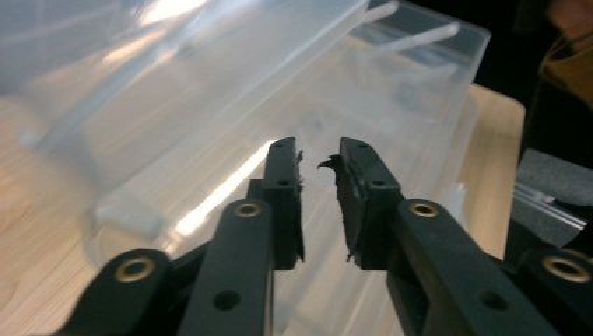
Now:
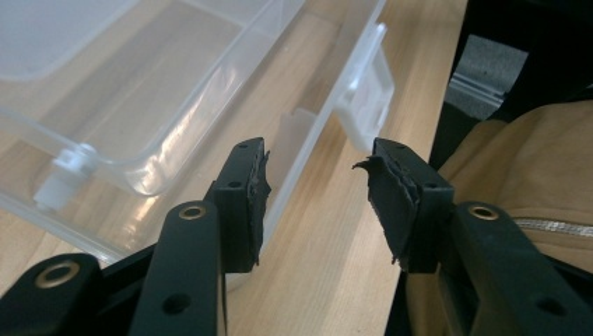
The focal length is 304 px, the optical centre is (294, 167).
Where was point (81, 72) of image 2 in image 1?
[192, 181]
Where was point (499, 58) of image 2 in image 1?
[546, 164]
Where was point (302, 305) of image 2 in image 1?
out of view
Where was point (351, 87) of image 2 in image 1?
hidden
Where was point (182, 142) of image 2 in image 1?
hidden
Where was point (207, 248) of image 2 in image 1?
on the gripper
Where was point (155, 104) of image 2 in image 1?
hidden
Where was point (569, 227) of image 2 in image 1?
out of view
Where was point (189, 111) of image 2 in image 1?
hidden
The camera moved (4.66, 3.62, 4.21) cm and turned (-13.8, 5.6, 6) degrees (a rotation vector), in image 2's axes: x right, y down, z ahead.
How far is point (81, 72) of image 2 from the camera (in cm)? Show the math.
Match in image 1: (192, 181)
Lens distortion: small
Without the rotation = (192, 181) rotated by (13.8, -5.6, -6) degrees = (154, 119)
Disparity in x = 154 − 81 = 73 px
Pixels from centre = 154 − 294 = -140 px
Depth = (focal length × move right − pixels from centre × move ahead) ÷ disparity = (304 × 4.66 − (-140) × 4.21) ÷ 73 = (1416.64 − (-589.4)) ÷ 73 = 2006.04 ÷ 73 = 27.5 cm
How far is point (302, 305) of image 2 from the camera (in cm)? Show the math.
Match in image 1: out of view, so can't triangulate
Estimated depth ≈ 20.5 cm
